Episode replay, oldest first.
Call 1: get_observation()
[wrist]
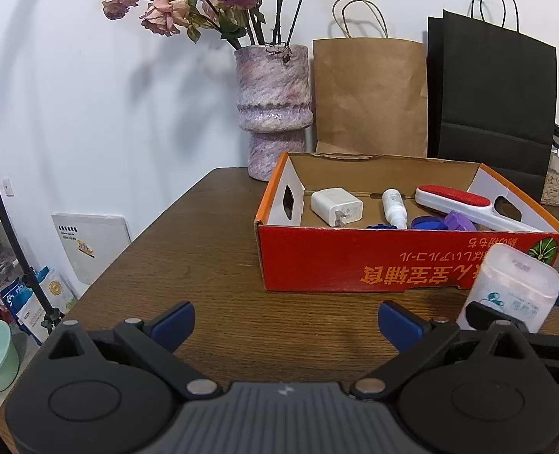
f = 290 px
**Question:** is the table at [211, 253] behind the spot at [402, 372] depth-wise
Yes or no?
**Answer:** Yes.

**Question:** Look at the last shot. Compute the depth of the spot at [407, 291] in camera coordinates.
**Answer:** The range from the camera to the spot at [407, 291] is 24.7 cm.

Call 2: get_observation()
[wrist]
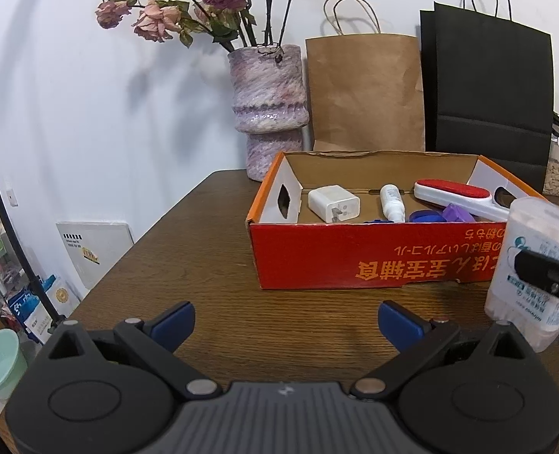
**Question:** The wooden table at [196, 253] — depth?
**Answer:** The distance from the camera to the wooden table at [196, 253] comes out to 33.0 cm.

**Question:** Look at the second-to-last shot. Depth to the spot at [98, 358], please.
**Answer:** Along the camera's viewing axis, the spot at [98, 358] is 6.1 cm out.

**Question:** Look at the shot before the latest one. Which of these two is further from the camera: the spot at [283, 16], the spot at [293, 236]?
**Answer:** Of the spot at [283, 16] and the spot at [293, 236], the more remote from the camera is the spot at [283, 16].

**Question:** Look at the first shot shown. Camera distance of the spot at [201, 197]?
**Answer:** The distance from the camera to the spot at [201, 197] comes out to 46.5 cm.

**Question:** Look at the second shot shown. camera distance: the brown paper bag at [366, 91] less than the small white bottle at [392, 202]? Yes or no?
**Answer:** No.

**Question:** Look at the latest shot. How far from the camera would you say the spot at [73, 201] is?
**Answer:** From where the picture was taken, the spot at [73, 201] is about 80.7 cm away.

